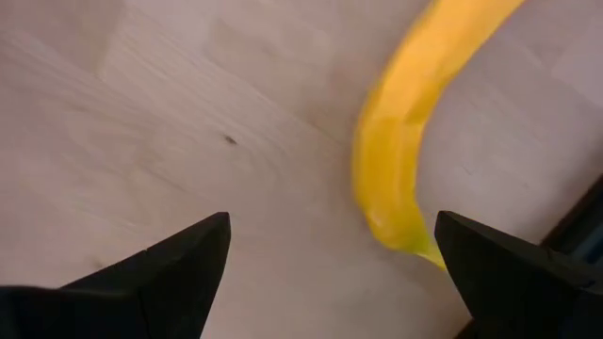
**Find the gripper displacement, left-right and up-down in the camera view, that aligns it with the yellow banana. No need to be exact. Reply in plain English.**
Shift it 6 centimeters to the right and 7 centimeters up.

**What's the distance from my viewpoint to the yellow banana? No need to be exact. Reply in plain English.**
It's roughly 13 centimeters from the lens.

